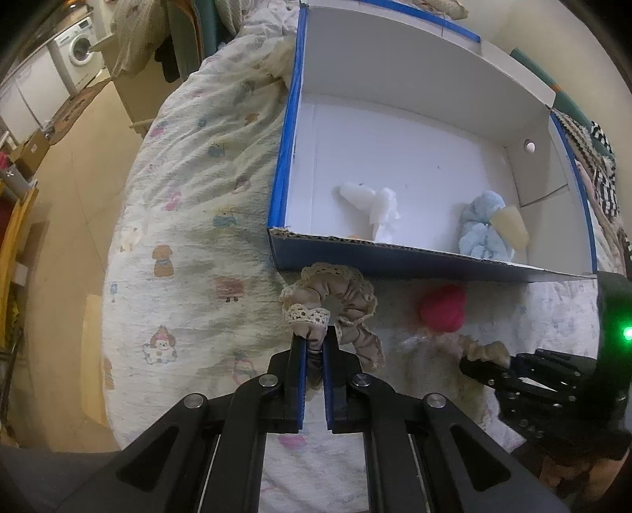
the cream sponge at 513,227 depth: 16.9 centimetres
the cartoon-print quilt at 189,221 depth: 19.5 centimetres
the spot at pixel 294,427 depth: 6.7 centimetres
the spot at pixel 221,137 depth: 23.1 centimetres
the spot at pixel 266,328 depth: 18.3 centimetres
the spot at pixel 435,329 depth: 20.0 centimetres
